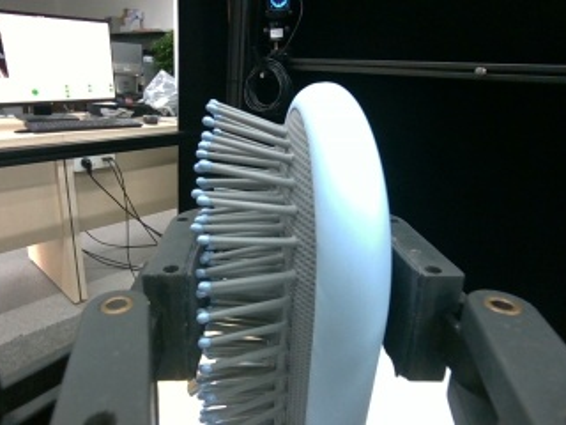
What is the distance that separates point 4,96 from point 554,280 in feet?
6.369

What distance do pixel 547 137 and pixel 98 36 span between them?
67.76 inches

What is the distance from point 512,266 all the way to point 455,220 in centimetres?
17.4

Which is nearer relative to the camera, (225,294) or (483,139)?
(225,294)

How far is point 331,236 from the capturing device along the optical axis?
0.246ft

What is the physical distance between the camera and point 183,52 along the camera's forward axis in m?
1.226

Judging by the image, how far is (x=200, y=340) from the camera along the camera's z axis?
8.2cm

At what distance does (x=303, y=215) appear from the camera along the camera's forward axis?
83mm

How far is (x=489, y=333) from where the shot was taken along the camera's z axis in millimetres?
67

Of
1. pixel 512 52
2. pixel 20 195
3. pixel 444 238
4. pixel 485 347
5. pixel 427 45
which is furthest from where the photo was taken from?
pixel 20 195

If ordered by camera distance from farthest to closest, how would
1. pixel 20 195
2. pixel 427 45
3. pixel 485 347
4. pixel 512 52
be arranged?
pixel 20 195 > pixel 427 45 > pixel 512 52 > pixel 485 347

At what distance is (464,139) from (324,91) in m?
1.046

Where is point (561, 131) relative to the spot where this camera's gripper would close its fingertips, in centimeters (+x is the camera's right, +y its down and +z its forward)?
(62.3, -18.9, 79.6)

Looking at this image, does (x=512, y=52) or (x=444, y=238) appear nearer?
(x=512, y=52)

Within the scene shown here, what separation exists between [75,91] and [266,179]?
1888 mm

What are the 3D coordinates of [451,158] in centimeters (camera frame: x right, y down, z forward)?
(44.4, -14.3, 105.1)

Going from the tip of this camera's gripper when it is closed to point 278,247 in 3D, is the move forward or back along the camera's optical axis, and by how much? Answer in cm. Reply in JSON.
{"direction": "back", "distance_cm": 2.6}

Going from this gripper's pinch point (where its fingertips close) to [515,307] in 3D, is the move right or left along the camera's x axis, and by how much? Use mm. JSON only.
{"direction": "right", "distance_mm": 43}

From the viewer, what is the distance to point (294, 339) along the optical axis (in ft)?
0.271

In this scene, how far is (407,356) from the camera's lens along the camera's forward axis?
8.4 centimetres

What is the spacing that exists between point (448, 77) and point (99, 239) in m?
1.931

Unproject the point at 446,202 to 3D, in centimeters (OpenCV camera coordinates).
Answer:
(44.3, -2.6, 108.4)

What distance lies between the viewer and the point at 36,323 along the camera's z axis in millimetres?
1475

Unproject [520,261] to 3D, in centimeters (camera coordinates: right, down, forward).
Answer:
(59.7, 12.3, 101.3)

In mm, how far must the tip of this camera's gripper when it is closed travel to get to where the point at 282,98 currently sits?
1183

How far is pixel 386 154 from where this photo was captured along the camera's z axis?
1.148 metres

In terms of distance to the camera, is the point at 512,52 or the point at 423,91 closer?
the point at 512,52
